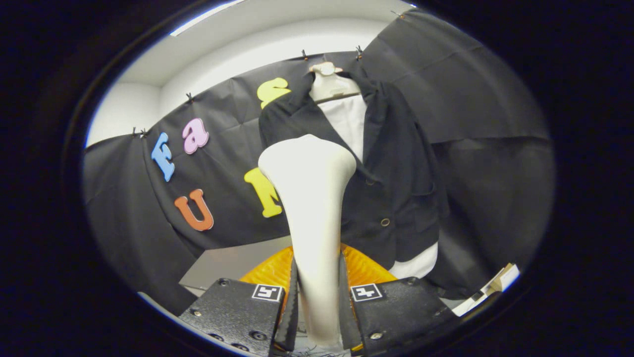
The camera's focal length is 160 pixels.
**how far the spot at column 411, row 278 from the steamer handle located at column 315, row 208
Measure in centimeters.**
About 9.1 cm, straight-line.

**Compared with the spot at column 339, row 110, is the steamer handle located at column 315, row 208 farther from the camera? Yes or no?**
No

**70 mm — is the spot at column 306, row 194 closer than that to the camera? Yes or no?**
No

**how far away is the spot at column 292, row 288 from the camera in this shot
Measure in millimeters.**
It's roughly 71 mm from the lens.

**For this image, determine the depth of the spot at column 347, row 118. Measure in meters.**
Close to 0.342 m.

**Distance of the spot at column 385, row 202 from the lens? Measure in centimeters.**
It's about 35.0 cm away.

